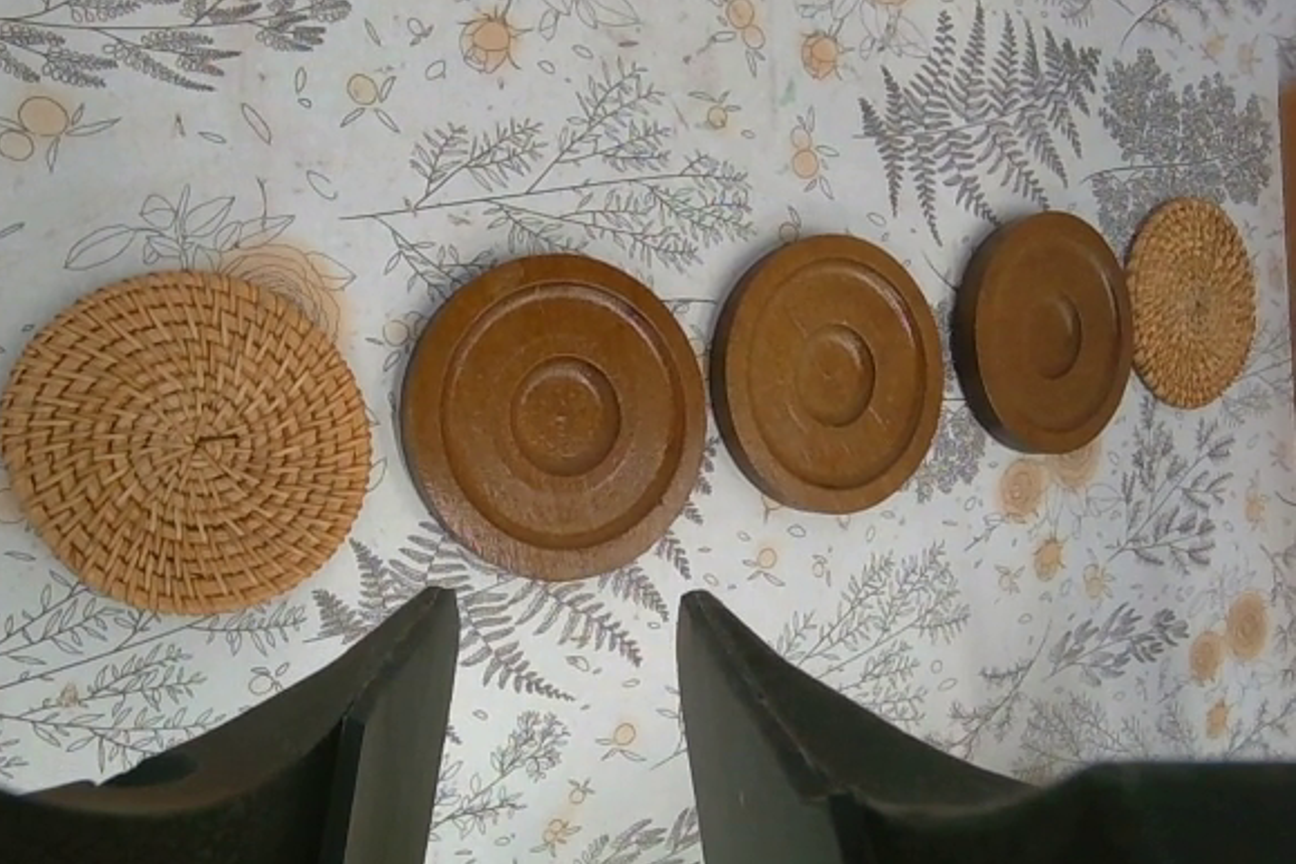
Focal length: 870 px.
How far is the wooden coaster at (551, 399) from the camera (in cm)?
28.6
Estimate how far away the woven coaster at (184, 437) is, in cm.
23.5
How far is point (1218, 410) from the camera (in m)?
0.464
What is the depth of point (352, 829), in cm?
8.5
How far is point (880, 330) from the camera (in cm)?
35.0
